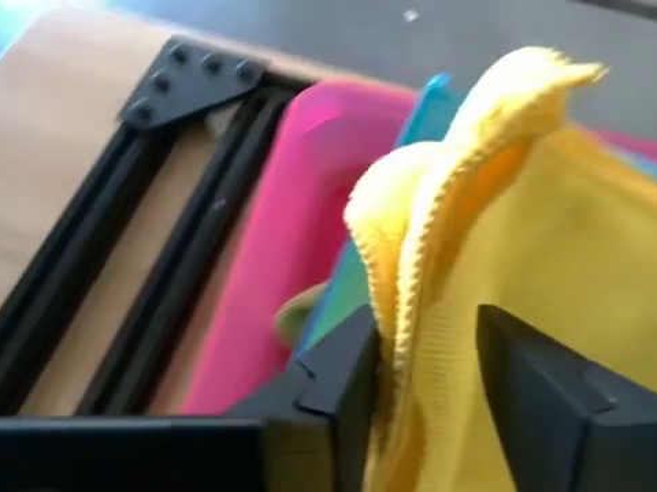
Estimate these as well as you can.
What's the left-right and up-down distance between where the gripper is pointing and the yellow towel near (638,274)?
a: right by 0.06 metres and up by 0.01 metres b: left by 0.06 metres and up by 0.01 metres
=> a
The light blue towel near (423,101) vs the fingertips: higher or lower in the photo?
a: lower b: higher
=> b
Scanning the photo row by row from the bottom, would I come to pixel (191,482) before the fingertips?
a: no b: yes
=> b
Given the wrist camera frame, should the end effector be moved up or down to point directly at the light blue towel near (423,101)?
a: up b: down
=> a
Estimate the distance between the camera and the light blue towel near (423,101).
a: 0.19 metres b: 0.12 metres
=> a
